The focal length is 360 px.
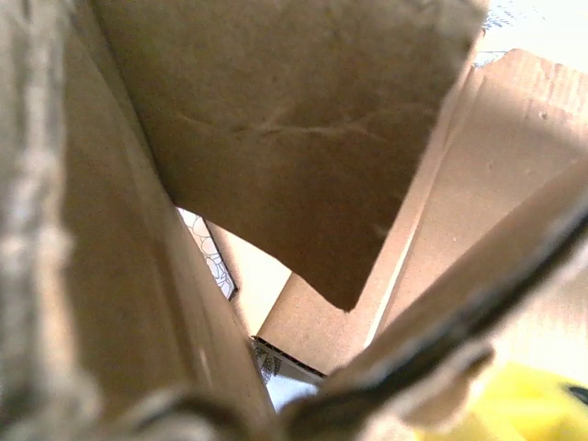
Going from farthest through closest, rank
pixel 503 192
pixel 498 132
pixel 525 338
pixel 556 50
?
pixel 556 50
pixel 498 132
pixel 503 192
pixel 525 338

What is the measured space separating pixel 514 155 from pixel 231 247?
21.2cm

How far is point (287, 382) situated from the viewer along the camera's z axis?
16.3 centimetres

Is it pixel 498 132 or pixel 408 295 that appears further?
pixel 498 132

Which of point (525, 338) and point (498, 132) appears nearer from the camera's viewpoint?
point (525, 338)

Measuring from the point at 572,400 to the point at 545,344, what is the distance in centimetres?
16.1

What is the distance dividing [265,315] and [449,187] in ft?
0.485

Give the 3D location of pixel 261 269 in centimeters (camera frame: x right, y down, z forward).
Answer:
(-1.9, 2.5, 18.5)

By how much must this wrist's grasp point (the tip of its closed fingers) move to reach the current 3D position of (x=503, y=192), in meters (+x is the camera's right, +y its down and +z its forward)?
(0.138, -0.054, 0.147)

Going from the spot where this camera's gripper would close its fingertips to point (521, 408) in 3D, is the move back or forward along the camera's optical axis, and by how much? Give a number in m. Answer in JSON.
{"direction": "back", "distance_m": 0.036}

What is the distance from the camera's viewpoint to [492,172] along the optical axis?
0.248 metres

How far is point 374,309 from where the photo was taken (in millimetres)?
186

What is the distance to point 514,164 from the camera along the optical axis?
253 mm

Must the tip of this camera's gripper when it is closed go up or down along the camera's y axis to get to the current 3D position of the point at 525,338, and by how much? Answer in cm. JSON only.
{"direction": "down", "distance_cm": 2.9}

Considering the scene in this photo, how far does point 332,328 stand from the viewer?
0.178 meters

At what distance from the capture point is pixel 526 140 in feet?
0.872

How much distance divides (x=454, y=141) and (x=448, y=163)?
0.022 metres

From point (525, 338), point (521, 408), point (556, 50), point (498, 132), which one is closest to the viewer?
point (521, 408)

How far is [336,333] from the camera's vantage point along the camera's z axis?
0.581ft

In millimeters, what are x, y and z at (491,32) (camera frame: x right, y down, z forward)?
(177, -172, 323)

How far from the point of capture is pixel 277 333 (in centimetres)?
17.2

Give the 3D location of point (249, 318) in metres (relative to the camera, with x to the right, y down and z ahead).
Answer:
(-0.023, 0.047, 0.173)

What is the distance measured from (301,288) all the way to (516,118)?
22.3 cm

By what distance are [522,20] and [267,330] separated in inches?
14.85

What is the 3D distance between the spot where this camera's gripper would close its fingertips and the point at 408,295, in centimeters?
11.9

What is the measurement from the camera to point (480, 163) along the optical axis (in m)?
0.250

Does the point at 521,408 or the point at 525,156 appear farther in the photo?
the point at 525,156
